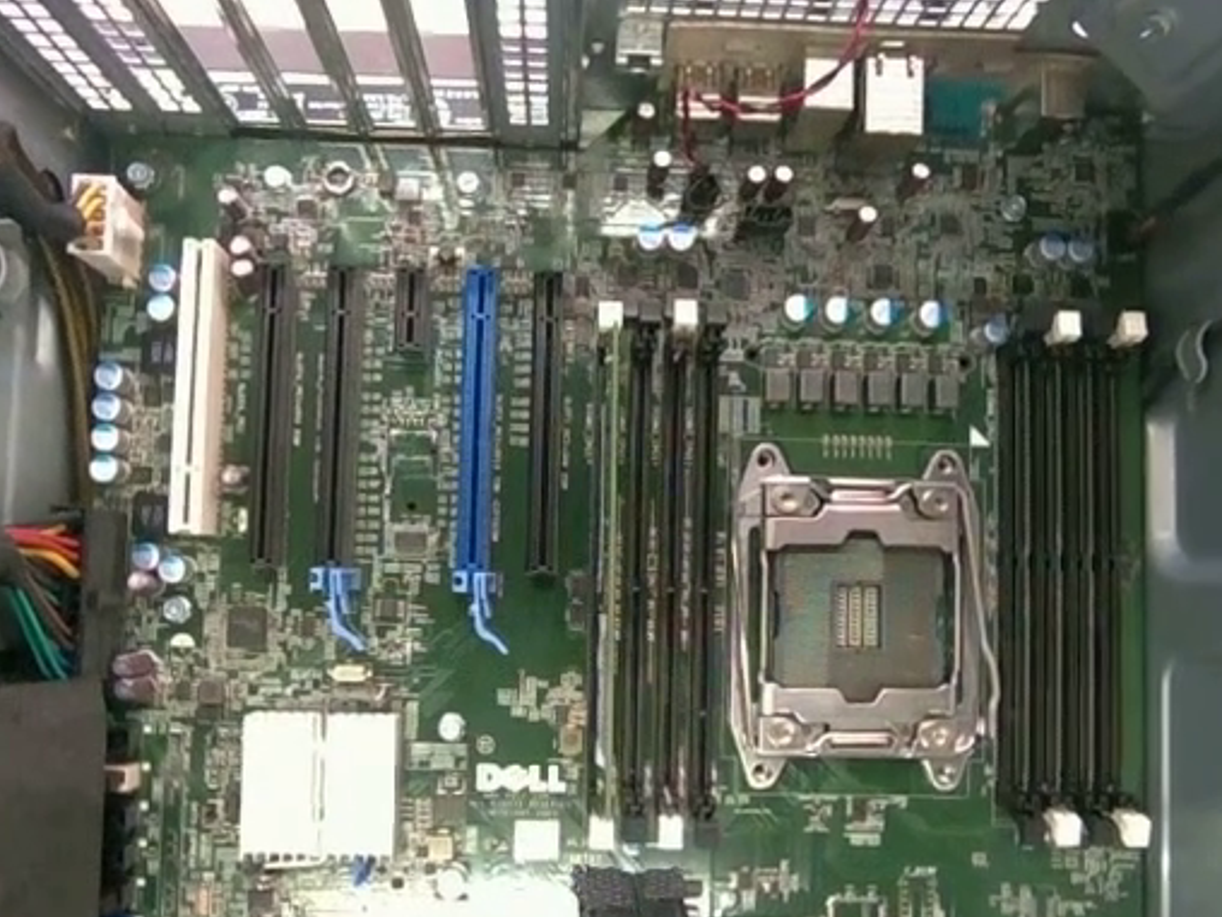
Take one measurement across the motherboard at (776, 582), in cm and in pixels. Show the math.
Actual size: about 30.7 cm
Edge pixels: (129, 589), (1137, 579)
Size in the image = sqrt((1137 - 129)^2 + (589 - 579)^2) = 1008 px
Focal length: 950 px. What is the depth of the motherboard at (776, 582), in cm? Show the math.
Depth = focal length * actual size / size in the image = 950 * 30.7 / 1008 = 28.9 cm
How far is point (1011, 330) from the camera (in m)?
0.295
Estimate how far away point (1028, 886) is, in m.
0.289
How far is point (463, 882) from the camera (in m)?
0.283
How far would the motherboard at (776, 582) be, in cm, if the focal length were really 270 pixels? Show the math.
Depth = focal length * actual size / size in the image = 270 * 30.7 / 1008 = 8.2 cm
